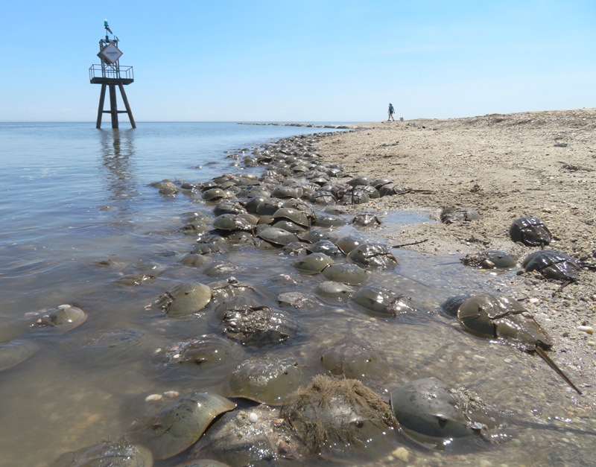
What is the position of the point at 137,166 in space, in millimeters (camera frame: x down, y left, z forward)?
(-2488, 5958, 14086)

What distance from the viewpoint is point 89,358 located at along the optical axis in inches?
105

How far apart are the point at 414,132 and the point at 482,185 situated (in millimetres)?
13248

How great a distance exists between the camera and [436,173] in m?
9.19

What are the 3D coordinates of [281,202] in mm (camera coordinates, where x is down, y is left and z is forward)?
(-518, 284, 6441)

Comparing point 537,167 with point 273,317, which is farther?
point 537,167

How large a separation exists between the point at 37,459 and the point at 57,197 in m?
8.07

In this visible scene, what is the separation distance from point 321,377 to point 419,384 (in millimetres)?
556

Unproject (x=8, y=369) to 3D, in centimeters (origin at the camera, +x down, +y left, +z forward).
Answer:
(90, 191, 251)

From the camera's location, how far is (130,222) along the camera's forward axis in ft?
21.2

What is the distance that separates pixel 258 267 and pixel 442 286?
2.00 metres

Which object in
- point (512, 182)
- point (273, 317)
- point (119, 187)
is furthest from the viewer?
point (119, 187)

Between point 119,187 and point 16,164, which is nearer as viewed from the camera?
point 119,187

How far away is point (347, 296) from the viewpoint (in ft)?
11.6

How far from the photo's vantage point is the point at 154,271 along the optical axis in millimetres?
4250

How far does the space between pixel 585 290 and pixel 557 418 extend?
71.6 inches

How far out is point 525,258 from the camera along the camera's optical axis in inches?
161

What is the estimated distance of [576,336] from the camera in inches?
110

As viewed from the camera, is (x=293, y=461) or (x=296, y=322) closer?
(x=293, y=461)

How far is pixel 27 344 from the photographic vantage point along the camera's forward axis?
276 centimetres

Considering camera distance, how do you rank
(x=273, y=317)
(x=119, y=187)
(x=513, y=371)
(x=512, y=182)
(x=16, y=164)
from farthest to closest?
(x=16, y=164) > (x=119, y=187) > (x=512, y=182) > (x=273, y=317) > (x=513, y=371)

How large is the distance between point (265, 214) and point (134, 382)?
405 cm

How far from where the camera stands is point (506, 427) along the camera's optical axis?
2.04m
